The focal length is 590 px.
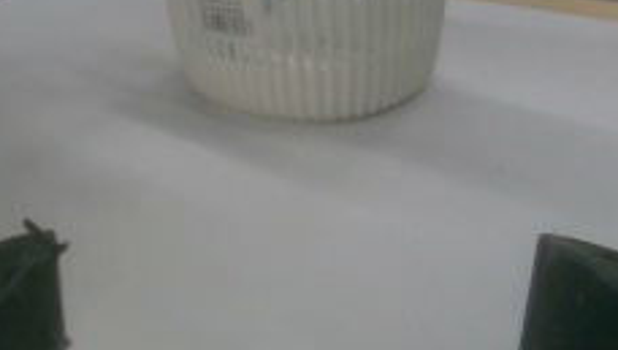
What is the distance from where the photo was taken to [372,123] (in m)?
0.301

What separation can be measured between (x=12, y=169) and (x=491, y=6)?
321mm

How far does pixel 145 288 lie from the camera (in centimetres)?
20.9

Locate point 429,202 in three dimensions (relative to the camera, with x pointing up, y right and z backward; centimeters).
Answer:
(-1.2, 4.9, -24.9)

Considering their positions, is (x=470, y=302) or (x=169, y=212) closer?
(x=470, y=302)

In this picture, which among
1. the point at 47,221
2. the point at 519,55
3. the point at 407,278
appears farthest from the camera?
the point at 519,55

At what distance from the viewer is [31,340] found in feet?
0.243

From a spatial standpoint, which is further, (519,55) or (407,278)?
(519,55)

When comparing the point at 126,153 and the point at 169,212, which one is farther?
the point at 126,153

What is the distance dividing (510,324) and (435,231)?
0.049 m

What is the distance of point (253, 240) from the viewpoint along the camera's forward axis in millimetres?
232

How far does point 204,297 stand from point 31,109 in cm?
18.9

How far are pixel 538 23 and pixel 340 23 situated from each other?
17.6cm

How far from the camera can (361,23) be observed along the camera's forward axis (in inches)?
10.91

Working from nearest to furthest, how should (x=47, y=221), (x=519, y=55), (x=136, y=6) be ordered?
(x=47, y=221)
(x=519, y=55)
(x=136, y=6)

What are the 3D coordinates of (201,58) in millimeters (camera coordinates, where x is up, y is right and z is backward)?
(61, -57, -312)

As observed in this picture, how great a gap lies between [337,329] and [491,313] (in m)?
0.051

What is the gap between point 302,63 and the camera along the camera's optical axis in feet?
0.931

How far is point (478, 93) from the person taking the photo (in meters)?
0.324

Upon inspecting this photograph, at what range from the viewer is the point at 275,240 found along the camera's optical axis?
0.232 meters

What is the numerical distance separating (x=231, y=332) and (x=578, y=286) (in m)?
0.127

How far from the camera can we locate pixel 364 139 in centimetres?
28.9

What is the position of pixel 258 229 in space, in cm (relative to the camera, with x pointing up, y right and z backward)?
(-2.2, -2.1, -23.7)
